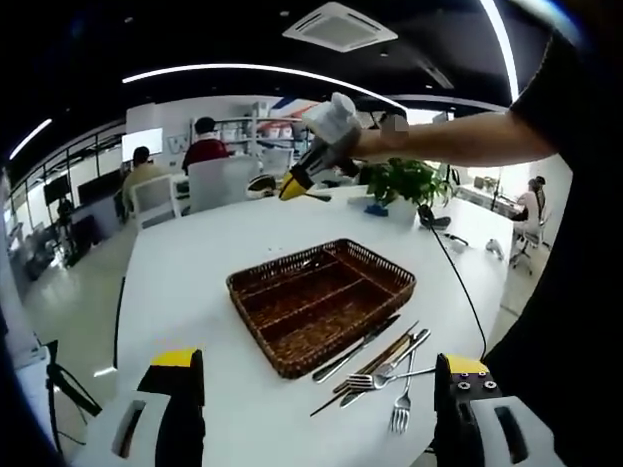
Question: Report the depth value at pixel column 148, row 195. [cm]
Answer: 155 centimeters

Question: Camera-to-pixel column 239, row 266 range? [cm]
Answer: 55 centimeters

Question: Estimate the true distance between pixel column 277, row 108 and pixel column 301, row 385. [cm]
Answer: 612 centimeters

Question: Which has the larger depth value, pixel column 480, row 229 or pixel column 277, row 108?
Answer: pixel column 277, row 108

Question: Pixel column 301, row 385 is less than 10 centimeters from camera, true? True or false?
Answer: false

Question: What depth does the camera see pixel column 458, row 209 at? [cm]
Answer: 124 centimeters

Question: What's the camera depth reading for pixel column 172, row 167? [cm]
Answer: 436 centimeters

